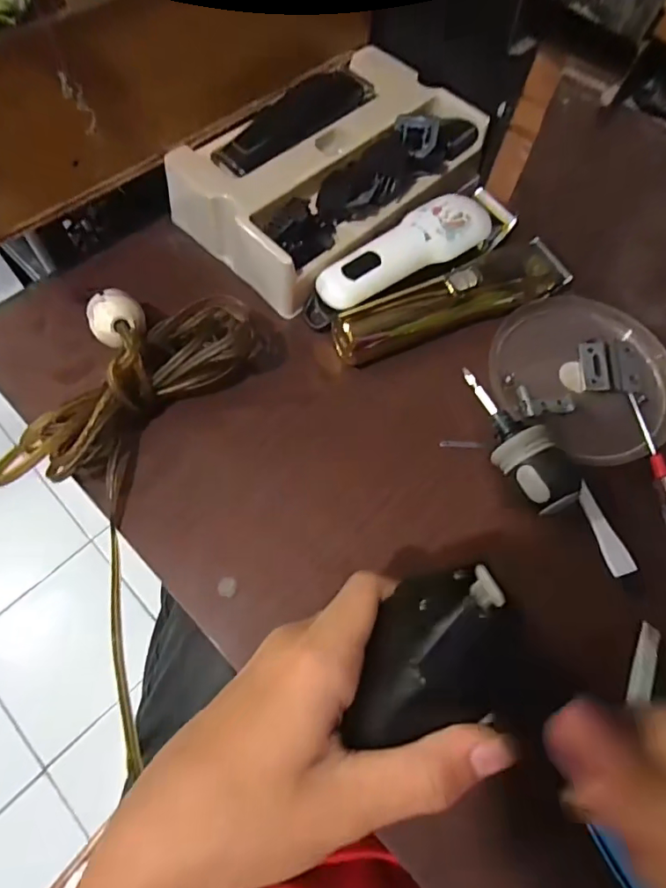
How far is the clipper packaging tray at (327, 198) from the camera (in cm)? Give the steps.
Edge pixels: (225, 265), (450, 91)
Physical span ≈ 22.7 cm
Span in the image = √((450 − 225)² + (265 − 91)²) = 284 px
Focal length ≈ 500 px
Depth = focal length × physical span ÷ span in the image = 500 × 22.7 ÷ 284 = 40.0 cm
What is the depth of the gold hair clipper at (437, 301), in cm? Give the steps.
Edge pixels: (335, 350), (558, 259)
Physical span ≈ 17.5 cm
Span in the image = √((558 − 335)² + (350 − 259)²) = 241 px
Depth = focal length × physical span ÷ span in the image = 500 × 17.5 ÷ 241 = 36.3 cm
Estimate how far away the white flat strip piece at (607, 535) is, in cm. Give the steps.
Edge pixels: (582, 481), (633, 573)
Physical span ≈ 6.7 cm
Span in the image = √((633 − 582)² + (573 − 481)²) = 105 px
Depth = focal length × physical span ÷ span in the image = 500 × 6.7 ÷ 105 = 31.9 cm
